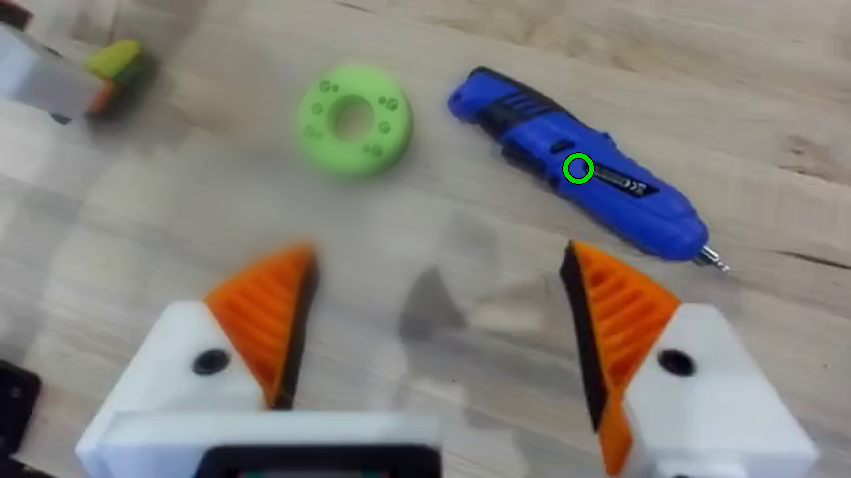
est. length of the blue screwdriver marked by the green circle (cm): 23.2
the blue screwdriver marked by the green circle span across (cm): 4.9
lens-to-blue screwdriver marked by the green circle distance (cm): 33.2
